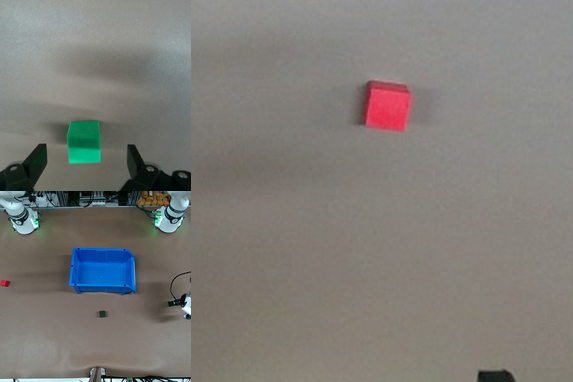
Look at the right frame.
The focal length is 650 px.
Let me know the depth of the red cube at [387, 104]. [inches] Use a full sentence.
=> The camera is separated from the red cube at [387, 104] by 22.5 in.
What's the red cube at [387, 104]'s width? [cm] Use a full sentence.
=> The physical width of the red cube at [387, 104] comes out to 4.1 cm.
